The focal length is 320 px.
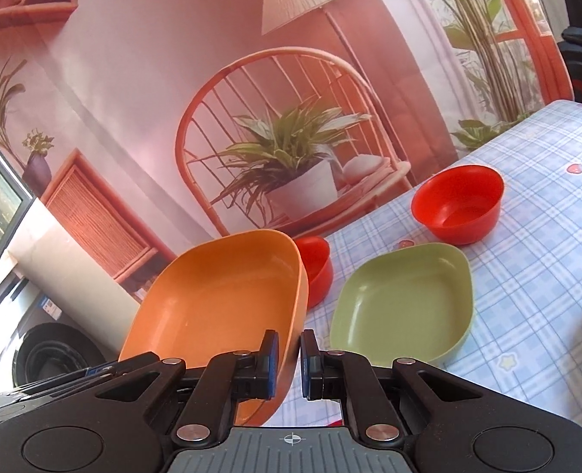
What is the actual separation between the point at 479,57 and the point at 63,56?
32.98 inches

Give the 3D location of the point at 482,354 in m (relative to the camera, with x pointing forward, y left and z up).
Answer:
(0.226, -0.165, -0.097)

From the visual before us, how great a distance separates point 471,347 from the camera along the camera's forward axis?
237 millimetres

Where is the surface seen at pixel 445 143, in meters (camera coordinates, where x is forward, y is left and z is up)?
(0.607, -0.325, 0.202)

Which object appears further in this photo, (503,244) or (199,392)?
(503,244)

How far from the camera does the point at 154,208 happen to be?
63.6cm

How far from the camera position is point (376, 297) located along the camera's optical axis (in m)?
0.33

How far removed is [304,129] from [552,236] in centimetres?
45.2

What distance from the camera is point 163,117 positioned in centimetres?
54.4

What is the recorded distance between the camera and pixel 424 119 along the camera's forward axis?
58.4 cm

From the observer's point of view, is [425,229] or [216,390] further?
[425,229]

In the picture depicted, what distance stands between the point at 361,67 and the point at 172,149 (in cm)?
38.7

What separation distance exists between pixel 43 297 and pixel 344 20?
4.726ft

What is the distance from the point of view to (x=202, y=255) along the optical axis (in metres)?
0.22

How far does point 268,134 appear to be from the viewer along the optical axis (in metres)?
0.58

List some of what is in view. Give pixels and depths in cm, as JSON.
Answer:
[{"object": "washing machine", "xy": [46, 350], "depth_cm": 95.6}, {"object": "small red bowl", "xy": [458, 204], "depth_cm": 36.9}, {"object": "green plate", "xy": [402, 302], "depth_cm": 30.8}]

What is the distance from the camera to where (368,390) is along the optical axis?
0.07 meters

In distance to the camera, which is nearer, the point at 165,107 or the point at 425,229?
the point at 425,229
